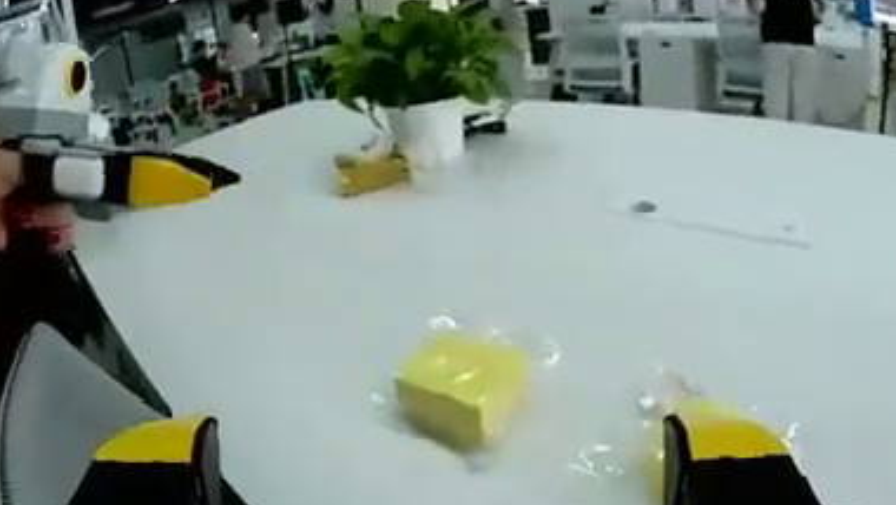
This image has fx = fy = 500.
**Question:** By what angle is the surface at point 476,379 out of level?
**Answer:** 3 degrees.

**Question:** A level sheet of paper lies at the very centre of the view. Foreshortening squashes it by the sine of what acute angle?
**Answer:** 28 degrees.

